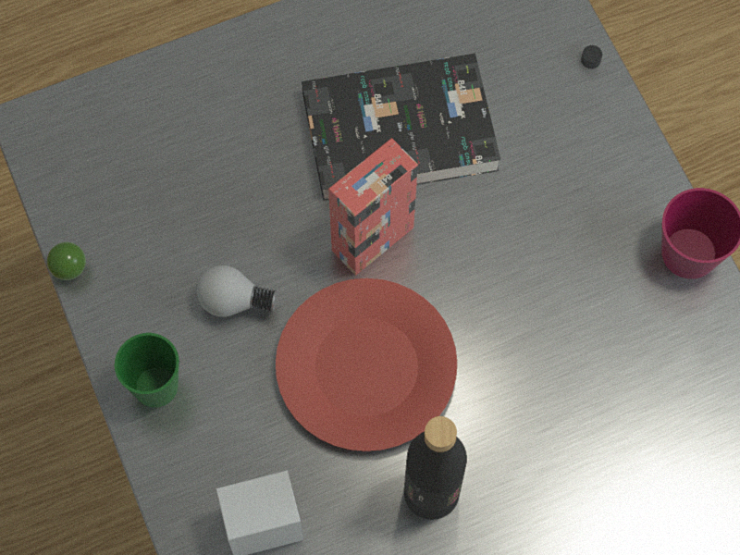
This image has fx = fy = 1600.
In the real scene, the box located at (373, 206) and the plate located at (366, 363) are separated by 0.19 metres, point to point.
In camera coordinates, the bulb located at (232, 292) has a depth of 1.74 metres.
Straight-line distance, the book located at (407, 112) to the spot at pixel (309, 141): 0.12 metres.
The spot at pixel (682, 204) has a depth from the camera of 1.78 metres.
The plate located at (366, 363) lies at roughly 1.76 metres from the camera.
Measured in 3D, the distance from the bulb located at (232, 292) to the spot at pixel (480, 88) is 0.38 metres.
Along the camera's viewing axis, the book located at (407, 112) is 1.85 metres out.
